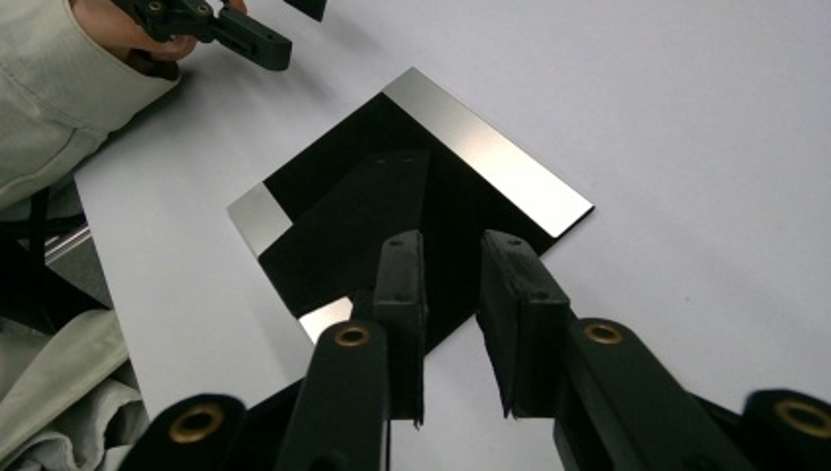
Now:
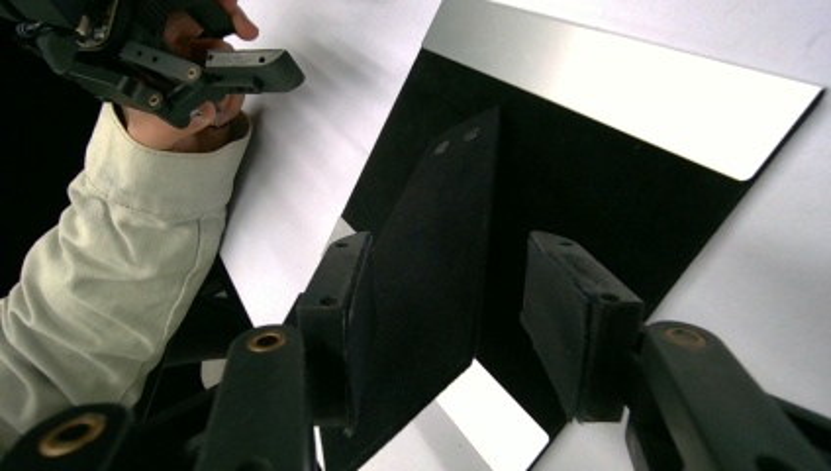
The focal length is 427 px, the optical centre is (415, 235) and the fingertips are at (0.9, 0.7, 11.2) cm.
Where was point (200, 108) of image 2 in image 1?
[178, 37]
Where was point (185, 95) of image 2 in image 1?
[183, 19]
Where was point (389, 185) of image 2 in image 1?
[319, 172]
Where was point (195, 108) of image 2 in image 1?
[177, 34]
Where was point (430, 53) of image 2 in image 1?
[386, 98]
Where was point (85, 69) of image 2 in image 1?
out of view
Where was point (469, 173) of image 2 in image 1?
[404, 179]
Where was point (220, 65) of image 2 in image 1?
[230, 19]
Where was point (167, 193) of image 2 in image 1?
[71, 86]
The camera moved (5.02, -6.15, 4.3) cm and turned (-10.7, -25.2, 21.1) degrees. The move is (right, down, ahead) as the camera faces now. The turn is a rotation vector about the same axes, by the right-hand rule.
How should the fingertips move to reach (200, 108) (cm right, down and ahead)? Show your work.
In image 1: (178, 37)
Lens distortion: small
Without the rotation = (178, 37) rotated by (10.7, 25.2, -21.1) degrees = (311, 36)
Disparity in x = 311 - 200 = 111 px
Pixels from centre = 311 - 415 = -104 px
Depth = (focal length × move right - pixels from centre × move ahead) / disparity = (427 × 5.02 - (-104) × 4.3) / 111 = (2143.54 - (-447.2)) / 111 = 2590.74 / 111 = 23.3 cm
Right of the camera = (x - centre x) × depth / focal length = (200 - 415) × 23.3 / 427 = -11.7 cm
Down from the camera = (y - centre y) × depth / focal length = (108 - 235) × 23.3 / 427 = -6.9 cm
Offset = (right, down, depth) - fingertips = (-11.7, -6.9, 23.3) - (0.9, 0.7, 11.2) = (-12.6, -7.6, 12.1) cm
Is that point where the fingertips would close? no
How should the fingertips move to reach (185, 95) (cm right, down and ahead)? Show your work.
In image 1: (183, 19)
Lens distortion: small
Without the rotation = (183, 19) rotated by (10.7, 25.2, -21.1) degrees = (308, 17)
Disparity in x = 308 - 185 = 123 px
Pixels from centre = 308 - 415 = -107 px
Depth = (focal length × move right - pixels from centre × move ahead) / disparity = (427 × 5.02 - (-107) × 4.3) / 123 = (2143.54 - (-460.1)) / 123 = 2603.64 / 123 = 21.2 cm
Right of the camera ≈ -11.6 cm
Down from the camera ≈ -7.0 cm
Offset = (right, down, depth) - fingertips = (-11.6, -7.0, 21.2) - (0.9, 0.7, 11.2) = (-12.5, -7.7, 10.0) cm
Is that point where the fingertips would close? no
